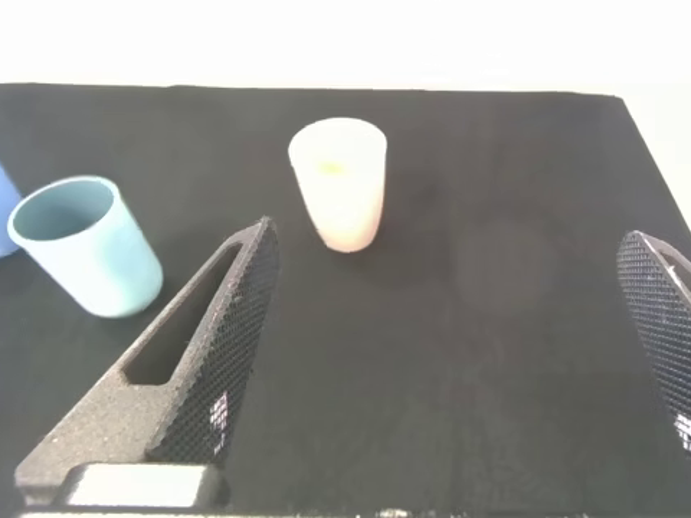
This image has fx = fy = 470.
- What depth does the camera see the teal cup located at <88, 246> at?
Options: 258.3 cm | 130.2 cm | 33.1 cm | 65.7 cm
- 33.1 cm
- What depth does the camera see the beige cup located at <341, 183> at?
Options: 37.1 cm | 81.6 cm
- 37.1 cm
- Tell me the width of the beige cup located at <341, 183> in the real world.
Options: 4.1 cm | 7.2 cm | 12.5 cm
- 7.2 cm
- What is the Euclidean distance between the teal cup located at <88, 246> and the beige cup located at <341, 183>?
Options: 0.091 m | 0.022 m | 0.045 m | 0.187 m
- 0.187 m
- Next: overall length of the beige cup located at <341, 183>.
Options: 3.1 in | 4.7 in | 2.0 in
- 4.7 in
